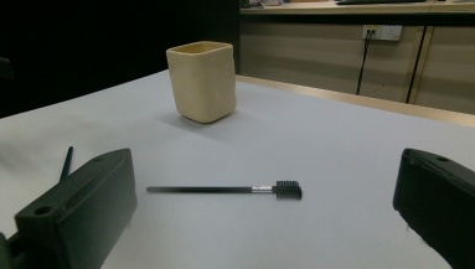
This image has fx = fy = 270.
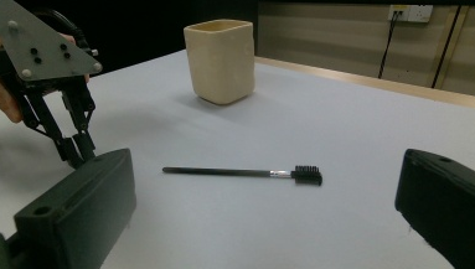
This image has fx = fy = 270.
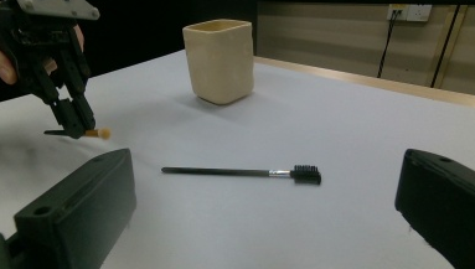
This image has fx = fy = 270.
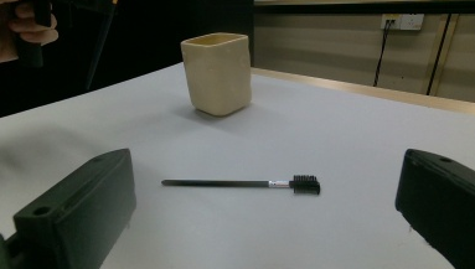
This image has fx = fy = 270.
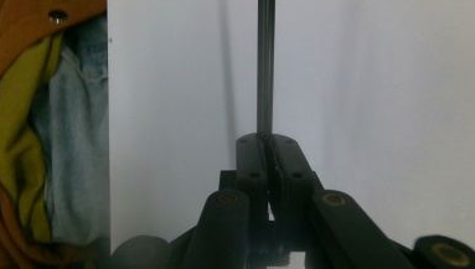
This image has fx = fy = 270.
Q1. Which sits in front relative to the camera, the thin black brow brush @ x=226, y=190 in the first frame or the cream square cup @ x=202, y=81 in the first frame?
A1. thin black brow brush

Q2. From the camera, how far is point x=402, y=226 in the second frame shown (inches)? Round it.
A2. 8

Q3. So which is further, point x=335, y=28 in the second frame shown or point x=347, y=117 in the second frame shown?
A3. point x=335, y=28 in the second frame shown

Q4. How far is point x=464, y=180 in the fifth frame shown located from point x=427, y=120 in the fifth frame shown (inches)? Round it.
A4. 2

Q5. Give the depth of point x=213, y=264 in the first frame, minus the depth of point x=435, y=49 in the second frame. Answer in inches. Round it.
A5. -40

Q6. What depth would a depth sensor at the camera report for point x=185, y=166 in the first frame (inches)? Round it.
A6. 13

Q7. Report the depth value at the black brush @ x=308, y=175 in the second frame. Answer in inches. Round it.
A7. 10

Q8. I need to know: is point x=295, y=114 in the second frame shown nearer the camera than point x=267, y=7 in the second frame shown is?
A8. yes

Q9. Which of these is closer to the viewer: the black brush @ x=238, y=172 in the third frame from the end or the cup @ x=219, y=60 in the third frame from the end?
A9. black brush

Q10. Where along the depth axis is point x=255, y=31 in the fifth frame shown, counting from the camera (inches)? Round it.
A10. 7

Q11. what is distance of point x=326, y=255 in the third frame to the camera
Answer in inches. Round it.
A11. 8

